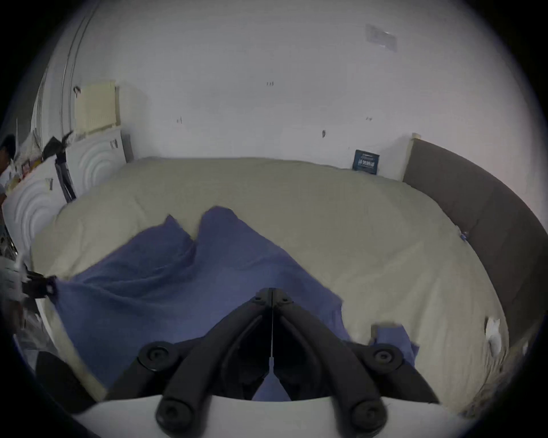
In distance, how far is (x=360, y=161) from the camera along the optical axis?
91.1cm

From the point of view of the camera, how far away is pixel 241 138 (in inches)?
36.67

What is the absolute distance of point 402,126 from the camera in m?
0.712

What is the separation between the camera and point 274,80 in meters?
0.711

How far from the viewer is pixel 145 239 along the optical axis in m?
0.299

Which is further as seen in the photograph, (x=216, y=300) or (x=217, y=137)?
(x=217, y=137)

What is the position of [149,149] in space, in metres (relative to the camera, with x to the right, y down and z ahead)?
(-1.050, -0.585, 1.017)

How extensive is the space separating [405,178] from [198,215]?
1.137 m

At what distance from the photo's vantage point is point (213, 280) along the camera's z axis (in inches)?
10.13

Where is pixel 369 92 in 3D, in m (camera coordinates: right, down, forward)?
(0.565, -0.751, 0.655)

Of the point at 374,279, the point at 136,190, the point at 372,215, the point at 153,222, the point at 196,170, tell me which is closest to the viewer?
the point at 374,279

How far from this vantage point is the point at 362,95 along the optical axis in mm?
677

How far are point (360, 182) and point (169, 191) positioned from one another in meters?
0.816

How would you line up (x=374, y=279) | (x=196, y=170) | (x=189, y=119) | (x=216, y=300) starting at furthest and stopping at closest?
(x=189, y=119)
(x=196, y=170)
(x=374, y=279)
(x=216, y=300)

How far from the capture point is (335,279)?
26.9 centimetres

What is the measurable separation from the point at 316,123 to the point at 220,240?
87.0 centimetres

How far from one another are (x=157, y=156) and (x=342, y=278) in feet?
4.849

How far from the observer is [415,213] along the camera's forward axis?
456 millimetres

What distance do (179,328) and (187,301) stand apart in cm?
4.9

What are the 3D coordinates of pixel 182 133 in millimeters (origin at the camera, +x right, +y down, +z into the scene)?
(-656, -618, 934)

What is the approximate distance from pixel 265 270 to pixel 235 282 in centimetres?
5.7

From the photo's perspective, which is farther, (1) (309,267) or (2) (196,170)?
(2) (196,170)

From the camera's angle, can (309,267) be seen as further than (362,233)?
No
